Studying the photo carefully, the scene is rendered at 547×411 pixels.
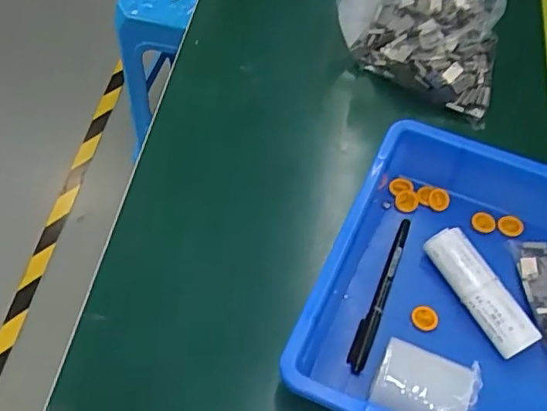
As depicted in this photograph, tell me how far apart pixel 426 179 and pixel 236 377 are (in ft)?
0.773

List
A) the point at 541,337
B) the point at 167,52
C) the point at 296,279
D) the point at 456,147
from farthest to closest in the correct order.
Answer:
the point at 167,52, the point at 296,279, the point at 456,147, the point at 541,337

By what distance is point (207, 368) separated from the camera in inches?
18.21

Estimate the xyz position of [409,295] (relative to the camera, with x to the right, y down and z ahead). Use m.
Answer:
(0.111, 0.073, 0.457)

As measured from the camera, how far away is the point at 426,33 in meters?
0.558

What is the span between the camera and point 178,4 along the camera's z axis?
42.06 inches

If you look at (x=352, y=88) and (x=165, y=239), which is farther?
(x=352, y=88)

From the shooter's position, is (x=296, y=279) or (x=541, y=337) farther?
(x=296, y=279)

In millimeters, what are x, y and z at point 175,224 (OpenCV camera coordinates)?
(-95, 18, 550)

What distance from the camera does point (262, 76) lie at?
59.4cm

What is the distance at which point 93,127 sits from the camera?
1.607 m

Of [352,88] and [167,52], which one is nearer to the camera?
[352,88]

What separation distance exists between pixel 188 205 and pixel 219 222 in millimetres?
35

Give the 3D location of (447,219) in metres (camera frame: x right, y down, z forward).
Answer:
(0.151, 0.012, 0.490)

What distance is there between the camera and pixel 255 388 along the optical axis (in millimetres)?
457

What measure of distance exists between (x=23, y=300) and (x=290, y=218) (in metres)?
0.970

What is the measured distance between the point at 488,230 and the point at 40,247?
1.188 m

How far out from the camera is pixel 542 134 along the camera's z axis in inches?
21.29

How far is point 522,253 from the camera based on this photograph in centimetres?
46.6

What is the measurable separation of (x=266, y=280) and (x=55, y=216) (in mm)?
1055

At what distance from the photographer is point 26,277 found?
1.310 meters

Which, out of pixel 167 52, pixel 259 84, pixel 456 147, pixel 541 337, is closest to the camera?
pixel 541 337

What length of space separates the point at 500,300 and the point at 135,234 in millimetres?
317
